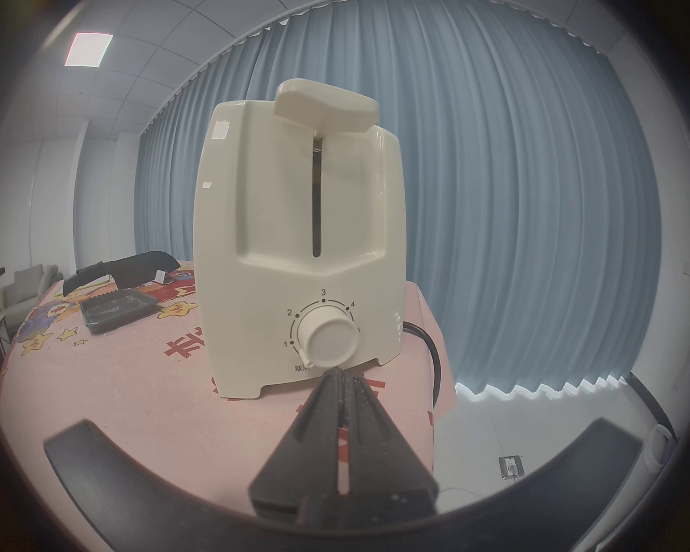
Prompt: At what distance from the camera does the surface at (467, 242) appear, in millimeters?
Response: 744 millimeters

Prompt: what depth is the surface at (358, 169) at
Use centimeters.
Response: 9.4 centimeters

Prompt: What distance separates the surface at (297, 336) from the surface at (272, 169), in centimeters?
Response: 7.9 centimeters

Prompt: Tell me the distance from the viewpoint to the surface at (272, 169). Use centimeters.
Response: 7.2 centimeters

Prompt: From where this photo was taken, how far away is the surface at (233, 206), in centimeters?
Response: 6.9 centimeters

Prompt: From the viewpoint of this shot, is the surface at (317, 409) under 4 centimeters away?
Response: No

